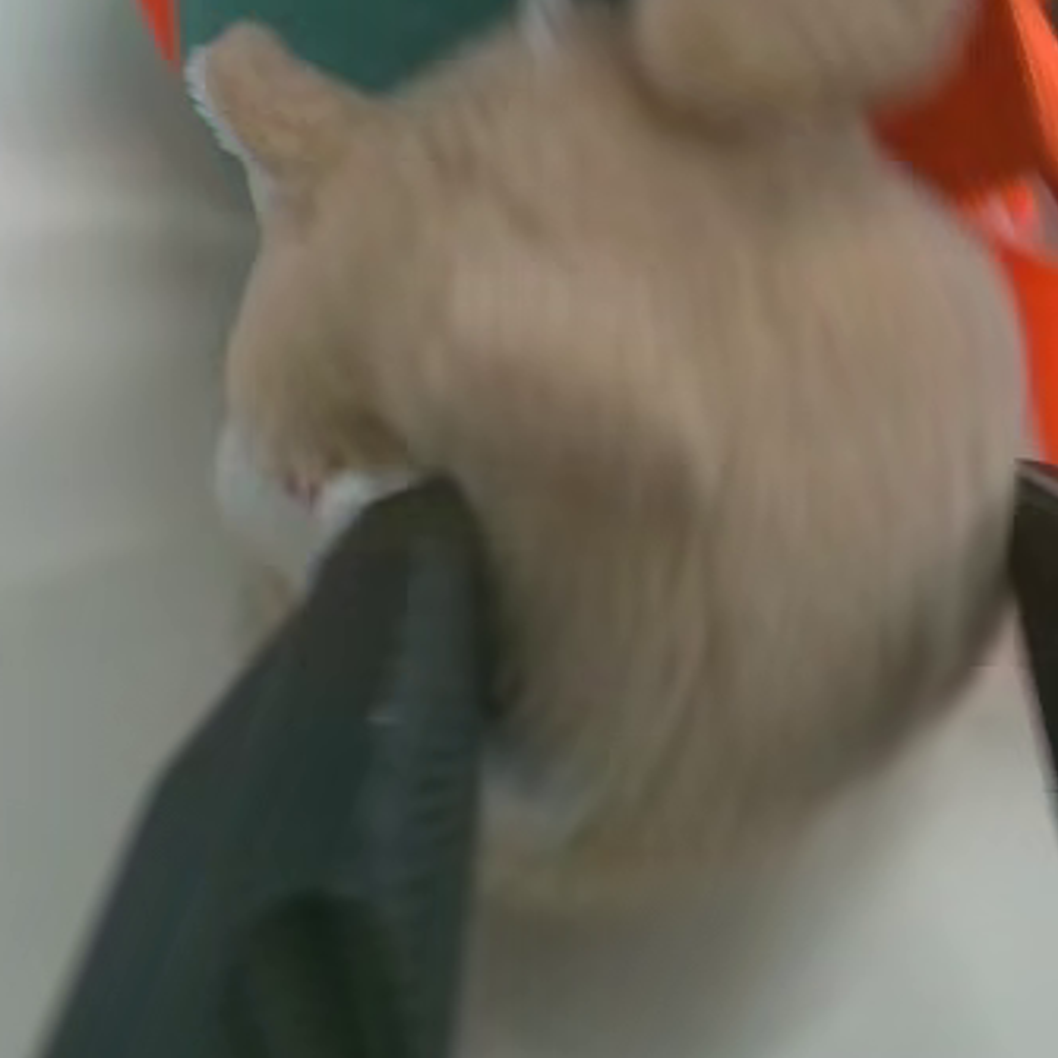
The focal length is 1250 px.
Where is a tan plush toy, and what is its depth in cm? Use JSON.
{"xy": [614, 273], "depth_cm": 8.5}
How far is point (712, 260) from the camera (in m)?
0.086
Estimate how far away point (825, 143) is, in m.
0.091
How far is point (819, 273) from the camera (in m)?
0.088
